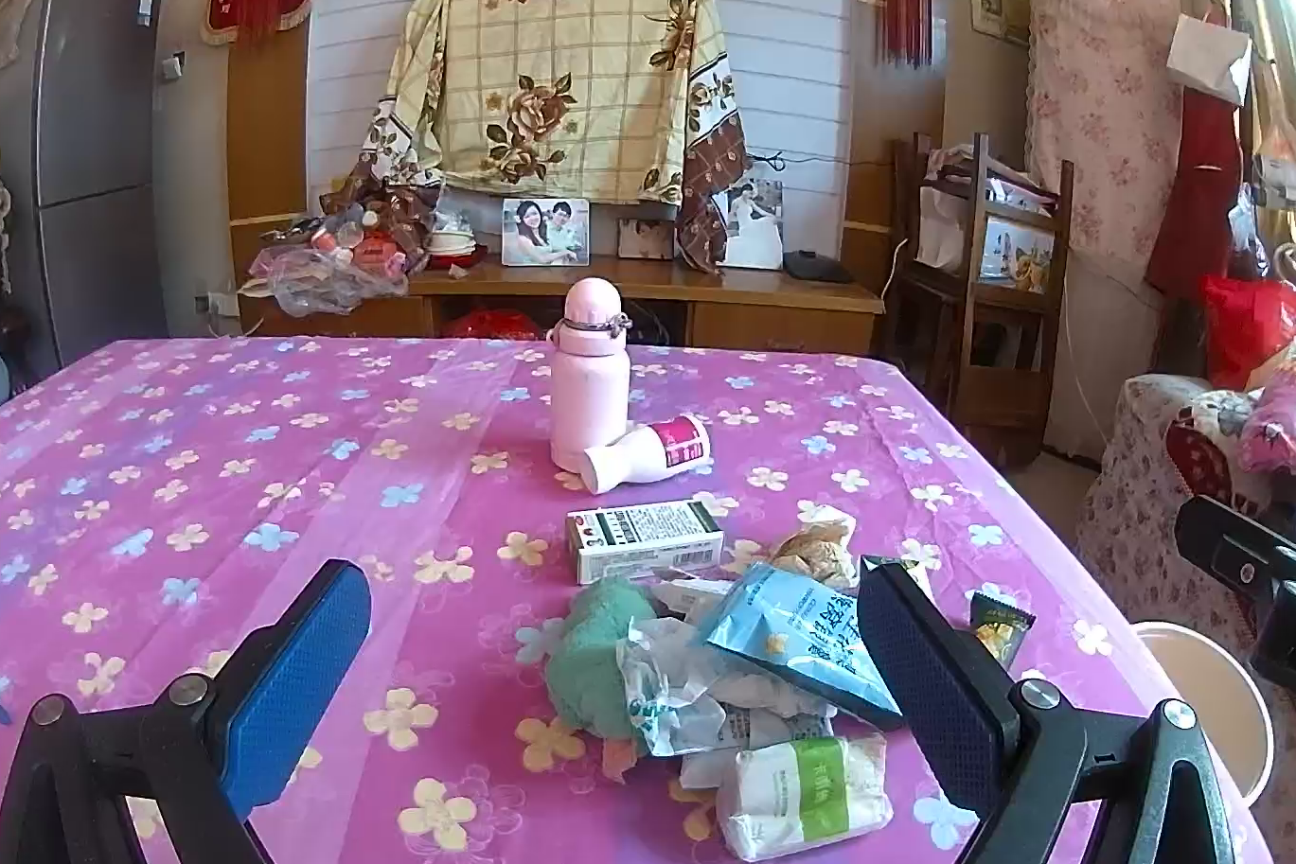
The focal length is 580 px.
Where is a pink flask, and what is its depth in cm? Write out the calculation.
Location: (593, 370)
Endpoints: (552, 374), (630, 374)
Span in the image = 630 - 552 = 78 px
Physical span ≈ 6.5 cm
Depth = focal length * physical span / span in the image = 580 * 6.5 / 78 = 48.3 cm
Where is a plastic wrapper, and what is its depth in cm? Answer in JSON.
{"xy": [803, 793], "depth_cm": 20.4}
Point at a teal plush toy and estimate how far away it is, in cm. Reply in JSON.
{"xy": [582, 674], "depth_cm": 25.4}
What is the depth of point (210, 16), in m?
1.308
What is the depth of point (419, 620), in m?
0.337
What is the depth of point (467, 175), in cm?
156.3
